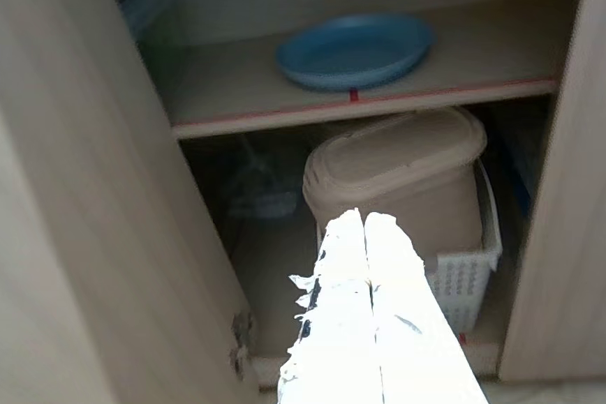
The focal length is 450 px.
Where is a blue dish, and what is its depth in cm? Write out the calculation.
Location: (354, 53)
Endpoints: (277, 62), (431, 42)
Size in the image = sqrt((431 - 277)^2 + (62 - 42)^2) = 155 px
Real size: about 19.5 cm
Depth = focal length * real size / size in the image = 450 * 19.5 / 155 = 56.6 cm
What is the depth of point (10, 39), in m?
0.307
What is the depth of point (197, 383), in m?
0.563
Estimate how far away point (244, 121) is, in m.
0.538
